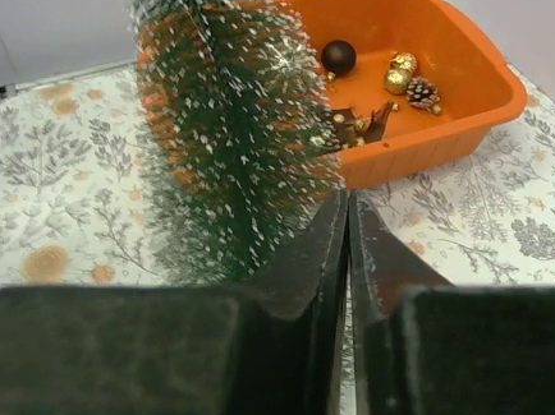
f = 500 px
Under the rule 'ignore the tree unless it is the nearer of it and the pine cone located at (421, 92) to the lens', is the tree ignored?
no
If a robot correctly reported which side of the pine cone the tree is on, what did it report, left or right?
left
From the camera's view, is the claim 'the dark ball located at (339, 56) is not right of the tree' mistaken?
yes
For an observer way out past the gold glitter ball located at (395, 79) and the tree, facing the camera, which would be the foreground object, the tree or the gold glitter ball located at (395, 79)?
the gold glitter ball
